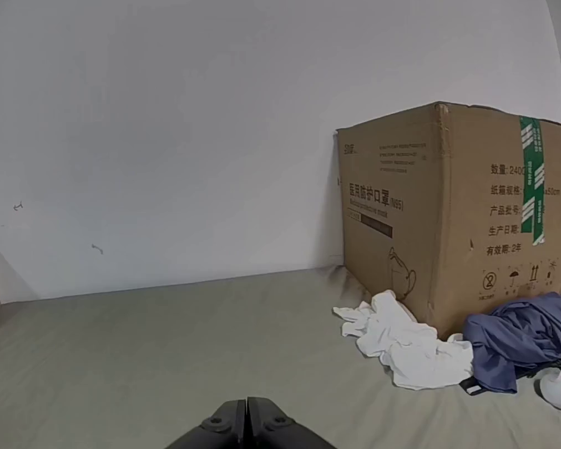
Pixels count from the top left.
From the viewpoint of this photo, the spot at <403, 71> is 1.088 meters away.
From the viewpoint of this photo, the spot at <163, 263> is 1.111 meters away.
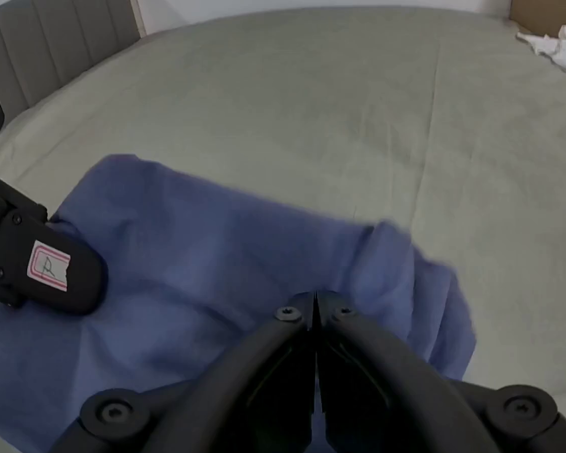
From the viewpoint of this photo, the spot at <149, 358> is 0.131 meters away.
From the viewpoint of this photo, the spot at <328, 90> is 0.301 meters away.
